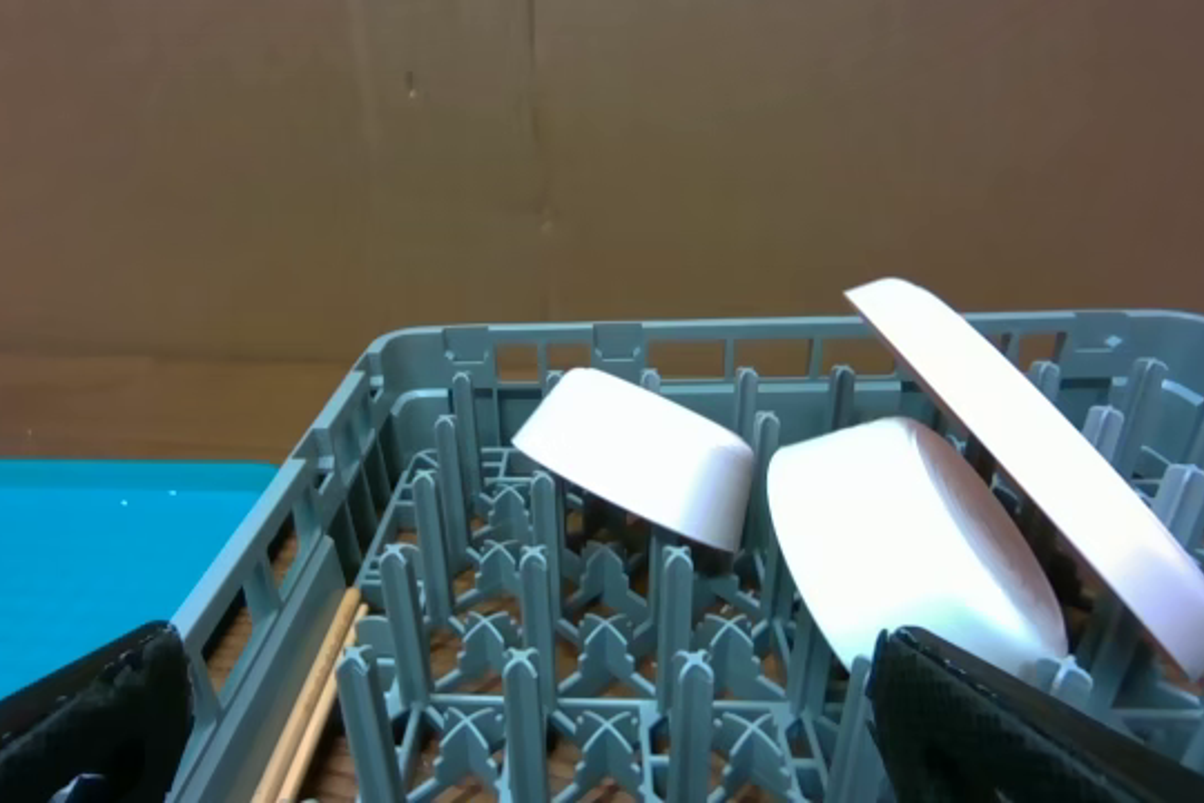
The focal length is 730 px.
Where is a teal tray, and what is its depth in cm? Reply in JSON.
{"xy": [5, 558], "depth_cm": 42.8}
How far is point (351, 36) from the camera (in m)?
0.561
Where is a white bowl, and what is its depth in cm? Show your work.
Position in the image: (614, 436)
Endpoints: (542, 401), (745, 503)
Apparent size = √((745 − 542)² + (503 − 401)²) = 227 px
Real size ≈ 10.1 cm
Distance from the camera = focal length × real size ÷ apparent size = 730 × 10.1 ÷ 227 = 32.5 cm
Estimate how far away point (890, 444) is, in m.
0.256
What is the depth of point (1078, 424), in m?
0.433
